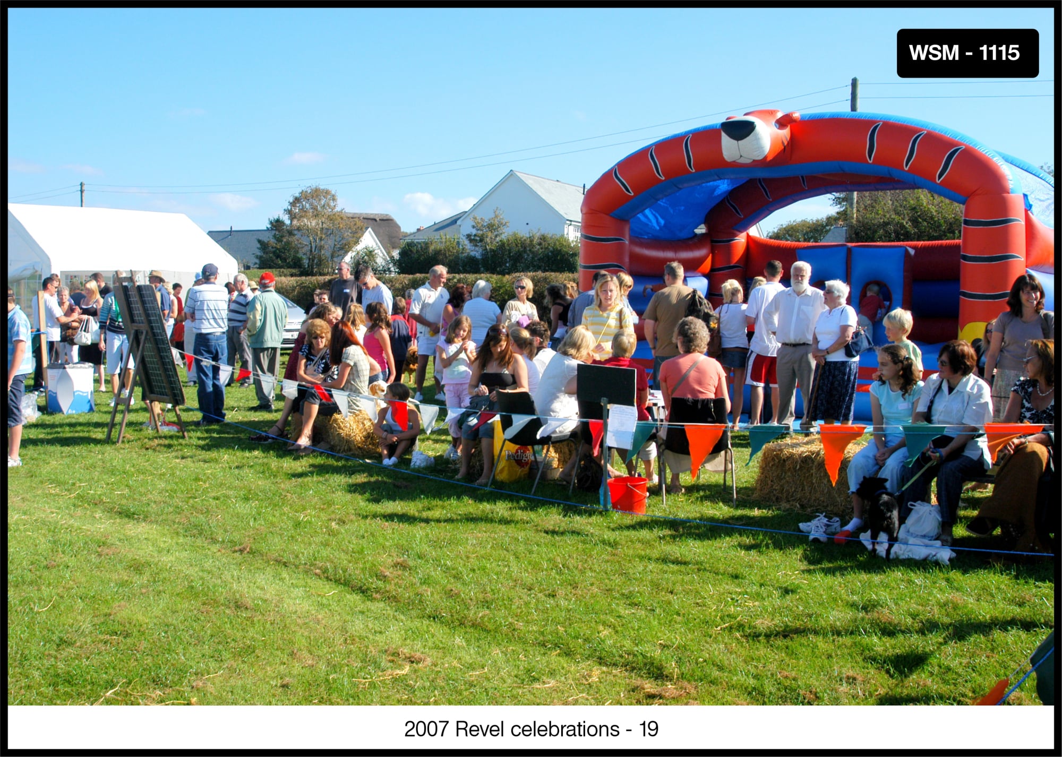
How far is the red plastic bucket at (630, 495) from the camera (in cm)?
565.2
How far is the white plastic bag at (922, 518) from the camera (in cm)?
481.6
